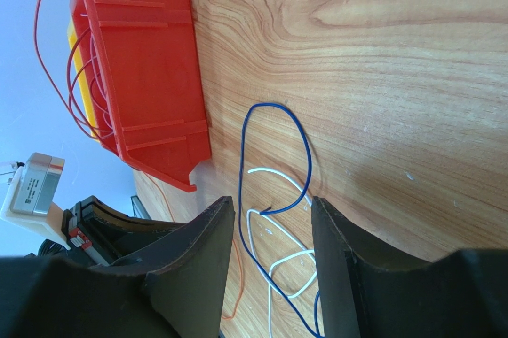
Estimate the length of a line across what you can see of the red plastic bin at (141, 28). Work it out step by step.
Real size: about 7.8 cm
Edge pixels: (106, 99), (201, 86)
Size in pixels = sqrt((201 - 106)^2 + (99 - 86)^2) = 96 px
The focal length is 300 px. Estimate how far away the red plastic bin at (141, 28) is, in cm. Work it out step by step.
Depth = focal length * real size / size in pixels = 300 * 7.8 / 96 = 24.4 cm
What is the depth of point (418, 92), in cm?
11.3
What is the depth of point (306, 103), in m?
0.164
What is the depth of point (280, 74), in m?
0.178
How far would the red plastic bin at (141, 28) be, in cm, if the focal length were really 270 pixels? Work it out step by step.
Depth = focal length * real size / size in pixels = 270 * 7.8 / 96 = 21.9 cm
